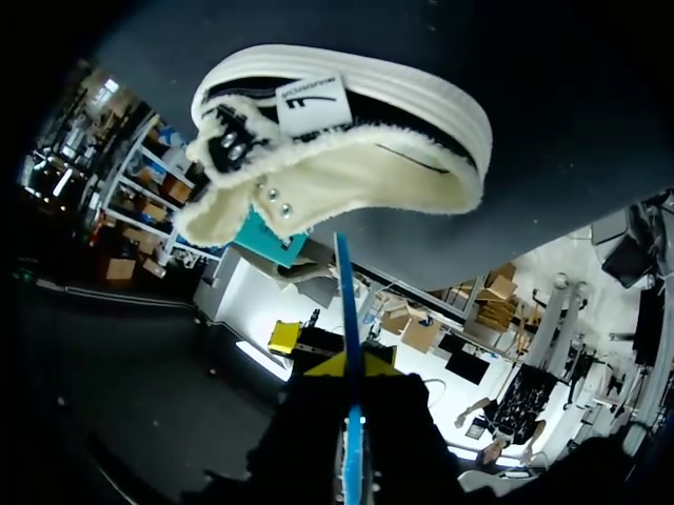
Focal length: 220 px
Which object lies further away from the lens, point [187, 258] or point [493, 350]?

Point [187, 258]

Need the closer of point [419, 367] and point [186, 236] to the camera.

Point [186, 236]

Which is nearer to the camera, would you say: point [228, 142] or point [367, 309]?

Point [228, 142]

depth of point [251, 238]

Roughly 0.50 m

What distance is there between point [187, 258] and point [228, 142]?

Roughly 3.83 m

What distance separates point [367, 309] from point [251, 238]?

Roughly 1.06 m

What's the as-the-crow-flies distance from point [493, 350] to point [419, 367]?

Roughly 1.12 m

